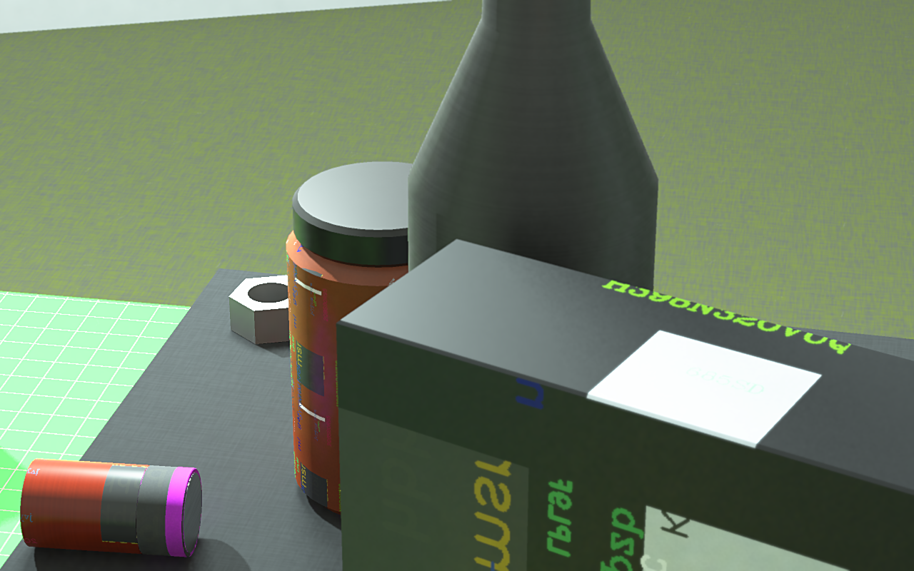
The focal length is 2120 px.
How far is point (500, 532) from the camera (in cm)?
53.9
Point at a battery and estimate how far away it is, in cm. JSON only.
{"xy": [111, 507], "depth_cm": 77.4}
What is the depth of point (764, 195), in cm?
331.9
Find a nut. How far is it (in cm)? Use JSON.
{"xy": [260, 310], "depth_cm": 93.3}
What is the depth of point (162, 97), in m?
3.69
